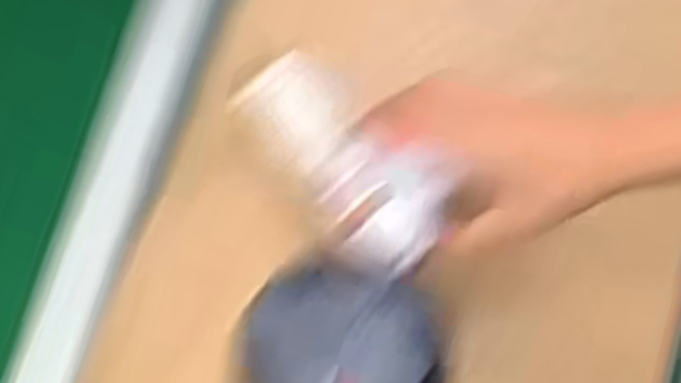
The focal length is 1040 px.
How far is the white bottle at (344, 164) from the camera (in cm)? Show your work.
Edges: (239, 88), (438, 246)
Physical span ≈ 16.9 cm
Span in the image = √((438 − 239)² + (246 − 88)²) = 254 px
Depth = focal length × physical span / span in the image = 1040 × 16.9 / 254 = 69.2 cm
